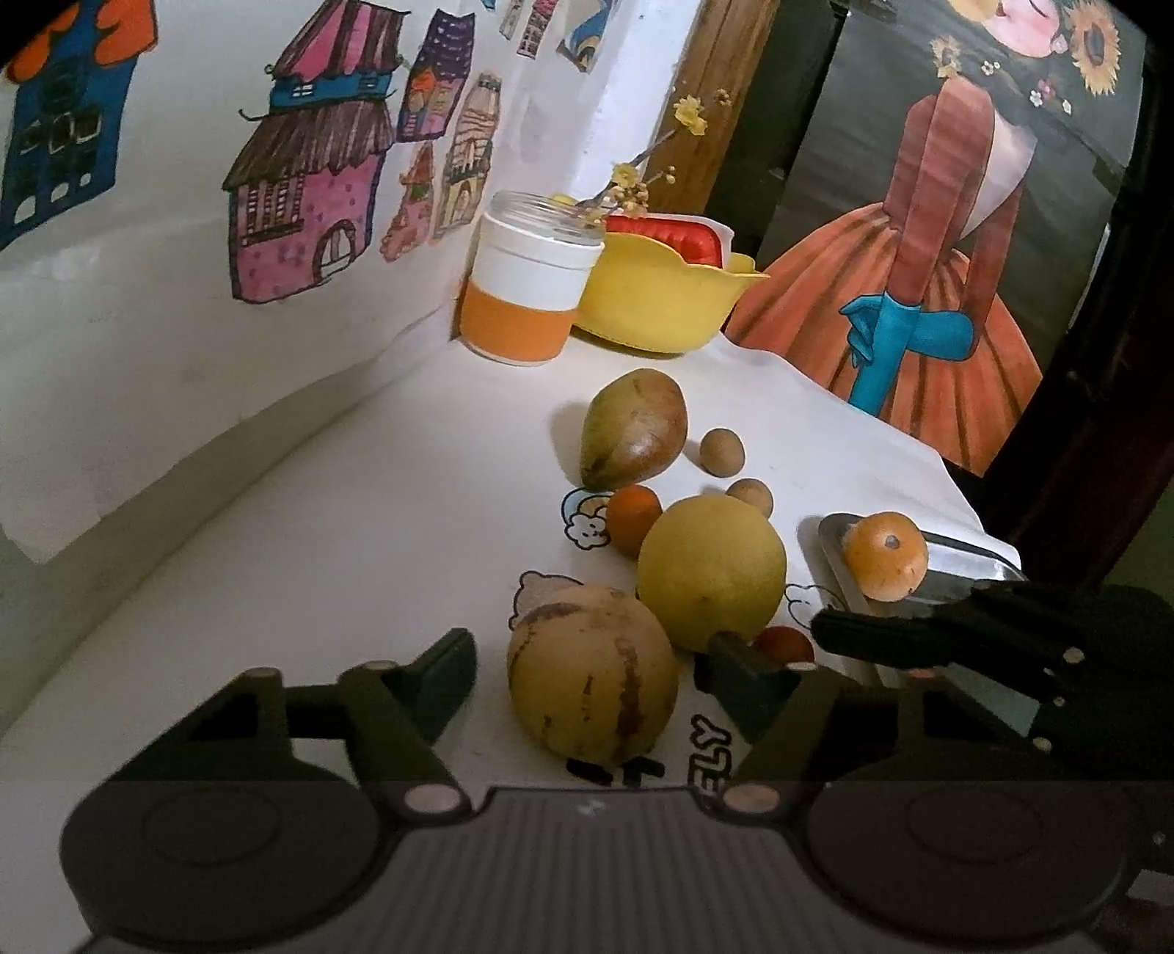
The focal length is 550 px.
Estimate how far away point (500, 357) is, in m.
0.353
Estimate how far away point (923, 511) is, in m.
0.387
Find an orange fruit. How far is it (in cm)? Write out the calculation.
Position in the image: (633, 508)
Edges: (613, 545), (646, 487)
Apparent size = sqrt((646 - 613)^2 + (545 - 487)^2) = 67 px
Physical size: about 2.8 cm
Depth = focal length * physical size / apparent size = 550 * 2.8 / 67 = 23.0 cm
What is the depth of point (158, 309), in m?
0.108
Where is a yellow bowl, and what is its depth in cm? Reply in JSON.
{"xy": [646, 299], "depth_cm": 39.5}
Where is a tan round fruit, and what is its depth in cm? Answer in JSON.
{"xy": [588, 660], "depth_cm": 13.0}
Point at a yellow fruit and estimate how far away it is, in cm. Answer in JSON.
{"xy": [711, 568], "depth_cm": 17.0}
